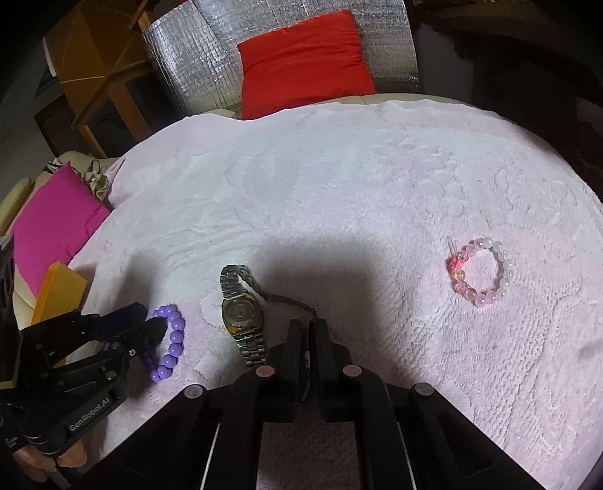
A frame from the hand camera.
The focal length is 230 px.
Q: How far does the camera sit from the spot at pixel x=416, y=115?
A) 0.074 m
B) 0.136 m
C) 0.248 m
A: C
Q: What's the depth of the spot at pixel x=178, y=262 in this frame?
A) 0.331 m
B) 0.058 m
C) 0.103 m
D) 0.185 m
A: D
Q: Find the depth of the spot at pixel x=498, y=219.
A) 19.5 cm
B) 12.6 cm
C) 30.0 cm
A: B
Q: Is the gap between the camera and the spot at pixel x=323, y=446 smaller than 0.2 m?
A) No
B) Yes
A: B
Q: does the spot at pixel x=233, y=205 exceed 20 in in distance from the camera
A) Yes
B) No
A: B
